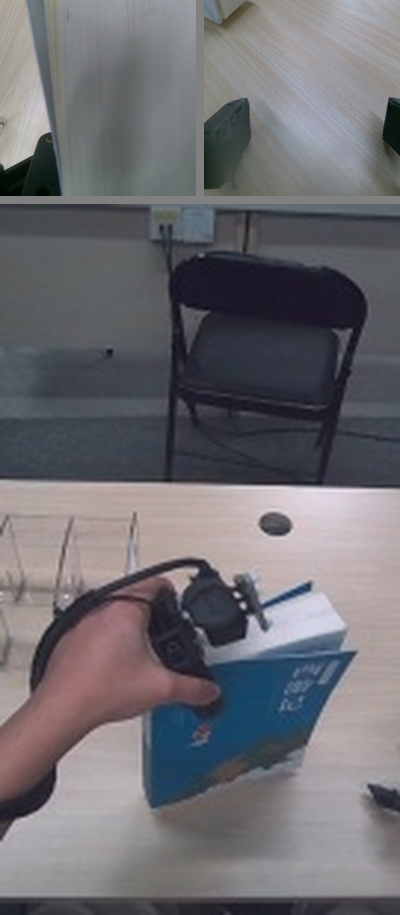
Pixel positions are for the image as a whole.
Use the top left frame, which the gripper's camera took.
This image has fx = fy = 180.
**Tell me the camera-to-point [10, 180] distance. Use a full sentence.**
From the lens, point [10, 180] is about 7 cm away.

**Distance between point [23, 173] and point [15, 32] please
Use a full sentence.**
The 3D distance between point [23, 173] and point [15, 32] comes to 27 cm.

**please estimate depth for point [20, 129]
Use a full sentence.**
Point [20, 129] is at a depth of 28 cm.

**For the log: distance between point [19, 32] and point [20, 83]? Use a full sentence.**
The direct distance between point [19, 32] and point [20, 83] works out to 8 cm.

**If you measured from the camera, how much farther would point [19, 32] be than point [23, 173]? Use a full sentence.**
From the camera, point [19, 32] is more distant than point [23, 173] by 21 cm.

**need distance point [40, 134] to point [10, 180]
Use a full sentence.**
The vector from point [40, 134] to point [10, 180] has a length of 22 cm.

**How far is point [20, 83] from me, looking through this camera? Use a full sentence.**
The distance from the camera to point [20, 83] is 28 cm.

